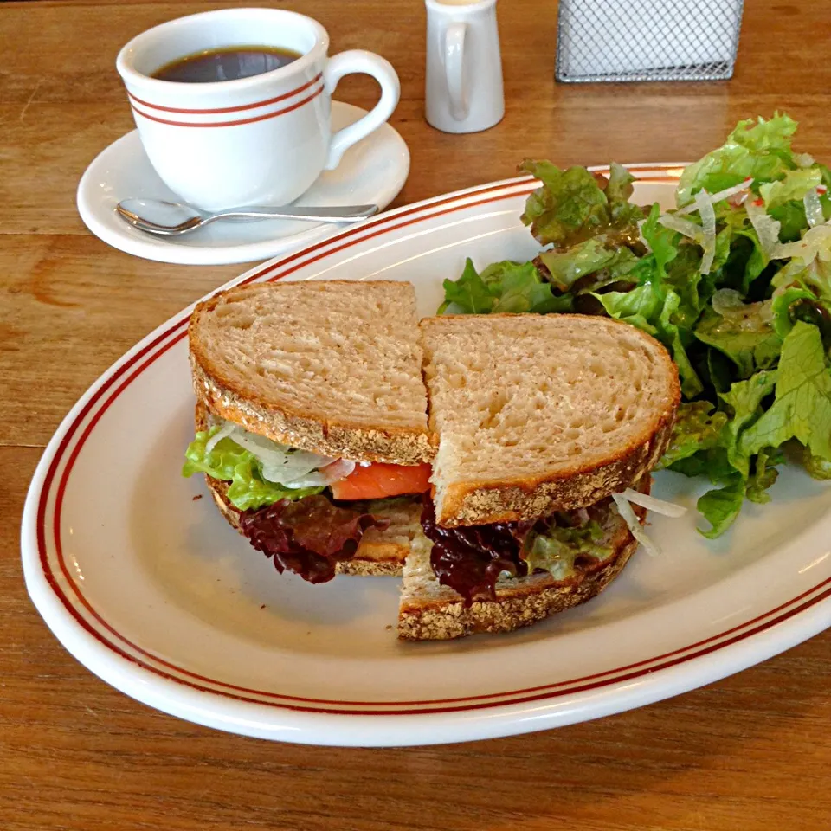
Prompt: Where along the depth axis is the white coffee cup, counting from the camera? A rough figure will do.
Response: ~21 in

Prompt: I want to know how far the sandwich half seen at x=533, y=467 is from the camera. A rough figure will do.
Response: ~17 in

Prompt: How far does the camera sit from the metal spoon? A rough figure will do.
Response: ~23 in

